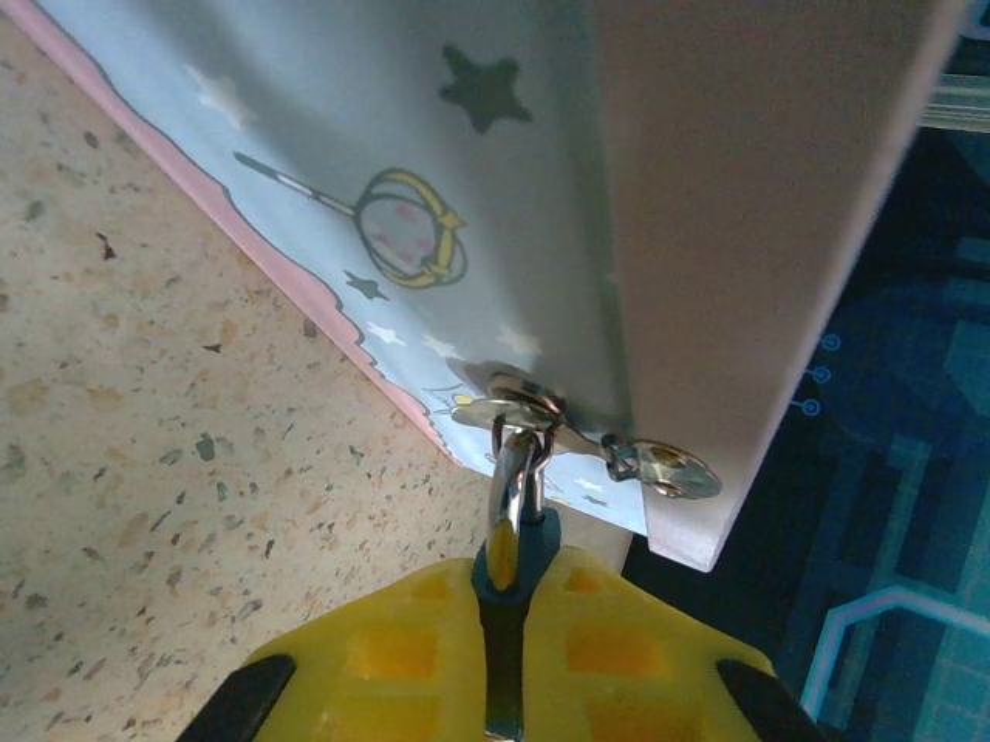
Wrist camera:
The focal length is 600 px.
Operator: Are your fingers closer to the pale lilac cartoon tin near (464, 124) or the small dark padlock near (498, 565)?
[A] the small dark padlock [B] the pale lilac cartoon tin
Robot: [A]
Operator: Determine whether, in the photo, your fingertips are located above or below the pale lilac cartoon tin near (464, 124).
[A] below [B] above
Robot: [A]
